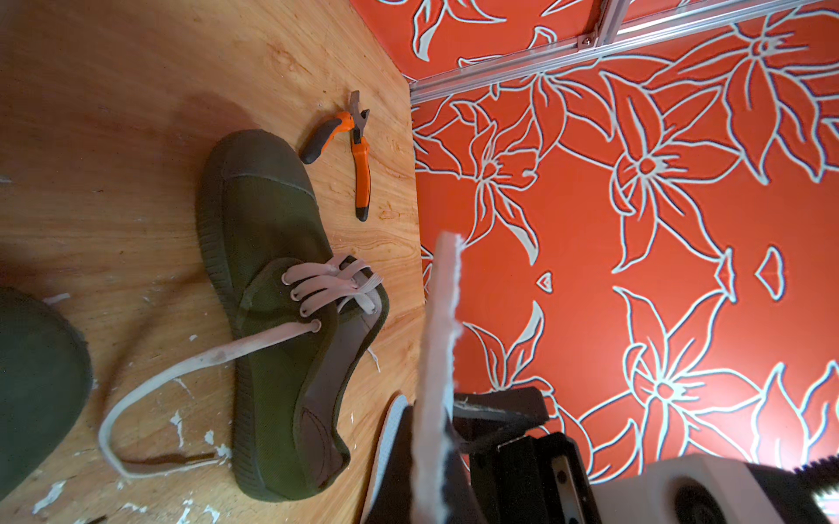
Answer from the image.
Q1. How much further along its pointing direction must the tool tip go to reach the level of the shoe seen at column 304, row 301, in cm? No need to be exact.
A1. 10 centimetres

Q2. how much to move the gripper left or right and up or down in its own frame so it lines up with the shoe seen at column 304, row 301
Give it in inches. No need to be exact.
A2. 3 inches to the left / 1 inch down

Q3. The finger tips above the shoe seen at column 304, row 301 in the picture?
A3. no

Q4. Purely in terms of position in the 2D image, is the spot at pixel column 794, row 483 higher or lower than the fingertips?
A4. lower

